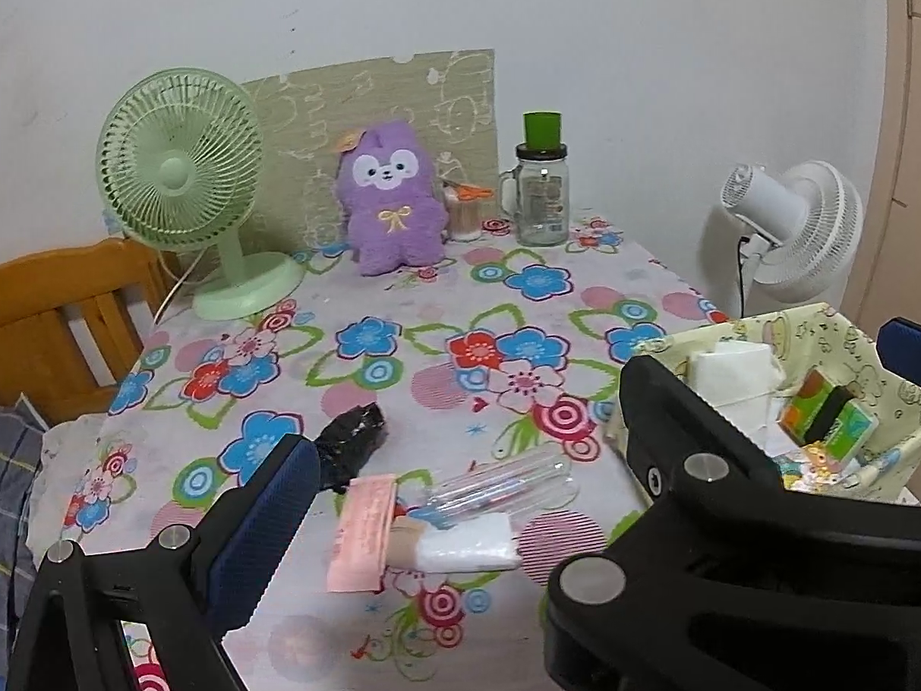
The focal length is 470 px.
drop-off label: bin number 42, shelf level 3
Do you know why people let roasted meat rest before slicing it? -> Resting helps the meat keep its juices when it is cut.
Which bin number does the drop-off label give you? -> The label gives bin number 42.
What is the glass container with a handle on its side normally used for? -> Holding drinks
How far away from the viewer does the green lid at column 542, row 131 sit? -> 60.0 cm.
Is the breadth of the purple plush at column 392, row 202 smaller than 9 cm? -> No.
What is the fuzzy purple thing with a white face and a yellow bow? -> It is a plush toy.
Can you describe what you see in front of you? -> I see a table with a flowery tablecloth holding a fan, a purple plush toy, a glass jar, a lined basket and a few small packets, with black gripper parts in the foreground.
